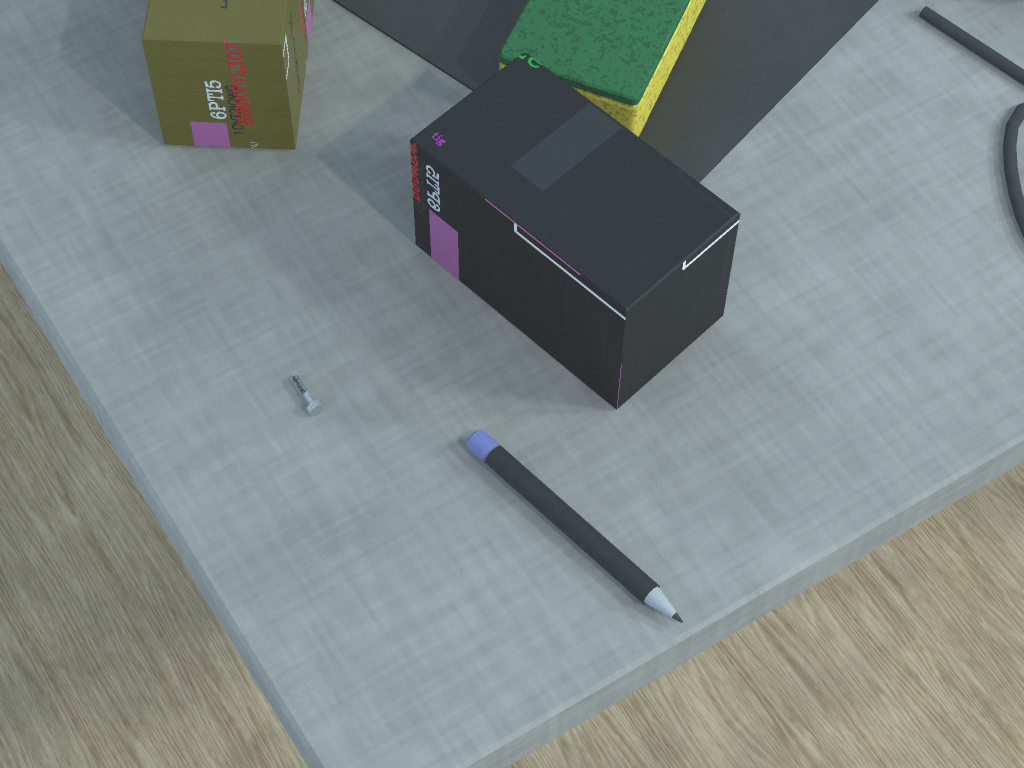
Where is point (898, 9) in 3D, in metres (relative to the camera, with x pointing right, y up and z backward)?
(0.187, 0.181, -0.990)

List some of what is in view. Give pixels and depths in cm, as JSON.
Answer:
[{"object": "box", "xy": [572, 227], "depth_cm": 82.5}, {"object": "pen", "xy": [570, 523], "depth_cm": 82.8}]

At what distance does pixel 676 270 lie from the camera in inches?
32.17

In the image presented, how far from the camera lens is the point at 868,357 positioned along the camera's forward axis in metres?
0.883

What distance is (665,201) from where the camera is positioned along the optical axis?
0.833m

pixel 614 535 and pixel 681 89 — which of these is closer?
pixel 614 535

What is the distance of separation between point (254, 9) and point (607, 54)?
0.525 feet

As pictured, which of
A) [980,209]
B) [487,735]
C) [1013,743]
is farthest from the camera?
[1013,743]

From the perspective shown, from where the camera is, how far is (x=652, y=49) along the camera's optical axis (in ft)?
3.040

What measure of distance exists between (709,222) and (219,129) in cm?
24.1

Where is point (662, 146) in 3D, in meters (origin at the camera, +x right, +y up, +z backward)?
(0.069, 0.109, -0.942)

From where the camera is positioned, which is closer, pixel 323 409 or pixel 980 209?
pixel 323 409

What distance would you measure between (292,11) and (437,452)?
0.212 m

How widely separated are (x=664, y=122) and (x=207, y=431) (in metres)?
0.260

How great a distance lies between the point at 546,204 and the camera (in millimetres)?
831

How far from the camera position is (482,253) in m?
0.867

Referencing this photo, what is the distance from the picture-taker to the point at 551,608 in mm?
818

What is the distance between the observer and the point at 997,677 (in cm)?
160.0
